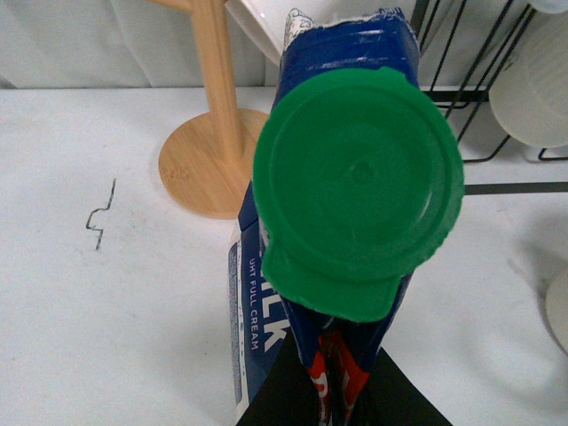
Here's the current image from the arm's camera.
Compare the point at (106, 339) with the point at (395, 373): which one is closer to the camera?
the point at (395, 373)
I need to know: is the point at (62, 62) over 0.52m from the camera? (Y/N)
N
what depth is the green cap at pixel (360, 177) at
Roughly is fine.
0.06m
whether the point at (281, 335) is farther from the viewer than the point at (537, 83)
(Y/N)
N
